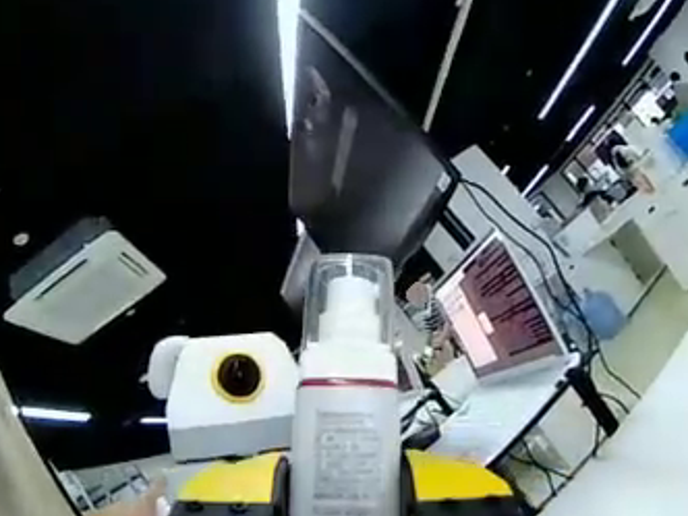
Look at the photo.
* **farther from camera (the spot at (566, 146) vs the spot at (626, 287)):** spot at (566, 146)
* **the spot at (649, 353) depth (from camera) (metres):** 2.14
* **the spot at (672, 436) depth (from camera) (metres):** 0.39
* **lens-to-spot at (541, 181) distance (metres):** 5.22
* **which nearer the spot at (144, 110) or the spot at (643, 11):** spot at (144, 110)
